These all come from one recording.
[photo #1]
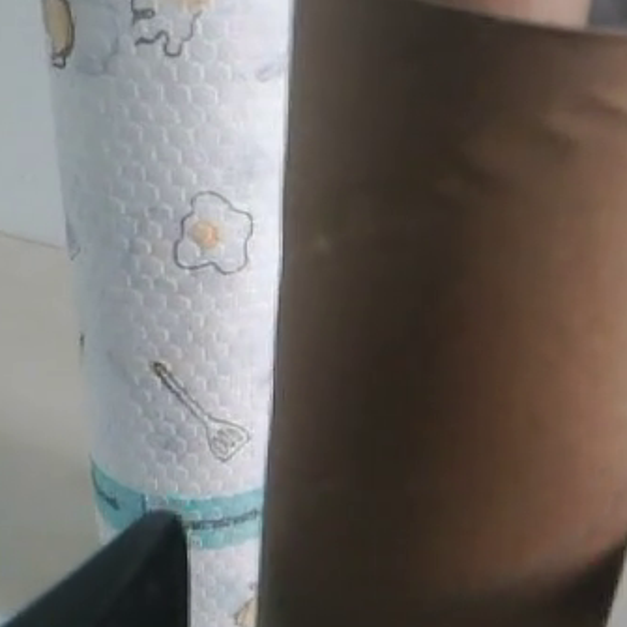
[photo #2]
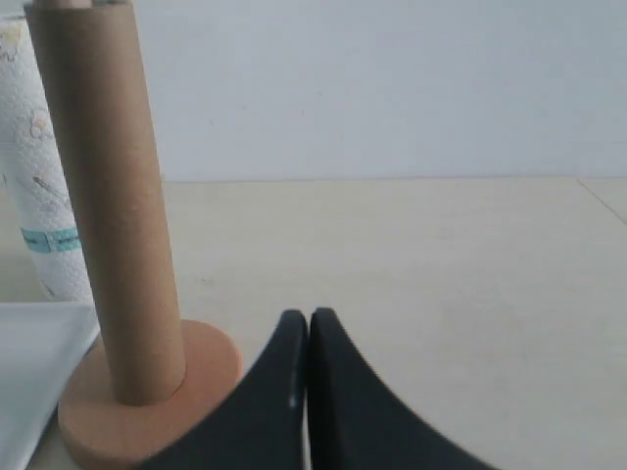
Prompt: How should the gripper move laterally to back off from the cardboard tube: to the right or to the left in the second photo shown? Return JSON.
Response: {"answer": "right"}

